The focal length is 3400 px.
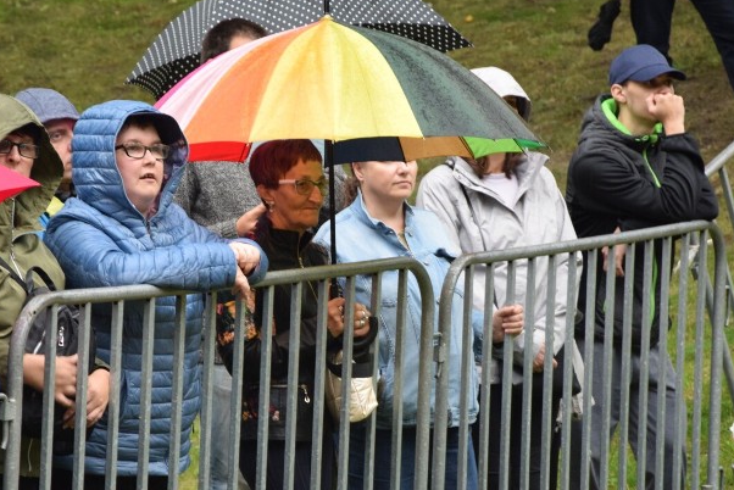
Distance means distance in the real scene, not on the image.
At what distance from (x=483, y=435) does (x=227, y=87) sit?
1.72m

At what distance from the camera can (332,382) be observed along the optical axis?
32.2ft

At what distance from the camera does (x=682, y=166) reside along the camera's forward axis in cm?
1218

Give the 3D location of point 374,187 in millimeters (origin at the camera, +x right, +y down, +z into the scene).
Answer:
(25, -185, 10885)

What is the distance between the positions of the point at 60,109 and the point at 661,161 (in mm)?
2193

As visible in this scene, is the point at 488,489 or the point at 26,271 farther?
the point at 488,489

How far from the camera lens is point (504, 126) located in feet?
30.5

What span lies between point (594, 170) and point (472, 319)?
186 cm

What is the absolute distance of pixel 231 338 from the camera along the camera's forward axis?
927 cm

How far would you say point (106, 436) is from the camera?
349 inches

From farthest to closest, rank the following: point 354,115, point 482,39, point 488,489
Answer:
point 482,39 > point 488,489 > point 354,115

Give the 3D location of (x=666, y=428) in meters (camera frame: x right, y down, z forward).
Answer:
(1.06, 0.65, 12.04)

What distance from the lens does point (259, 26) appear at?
11940 millimetres

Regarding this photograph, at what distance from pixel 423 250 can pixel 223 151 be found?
71cm

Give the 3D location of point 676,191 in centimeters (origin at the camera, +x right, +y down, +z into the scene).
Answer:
(110, -19, 1214)

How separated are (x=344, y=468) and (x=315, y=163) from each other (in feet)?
3.30

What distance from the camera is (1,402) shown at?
832 centimetres

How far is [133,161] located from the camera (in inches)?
368

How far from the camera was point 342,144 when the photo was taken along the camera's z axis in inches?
453

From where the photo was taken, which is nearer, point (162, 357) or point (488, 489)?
point (162, 357)

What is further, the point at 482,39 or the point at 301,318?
the point at 482,39

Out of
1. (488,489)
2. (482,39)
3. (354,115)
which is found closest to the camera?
(354,115)

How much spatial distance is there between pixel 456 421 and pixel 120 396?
1.81m
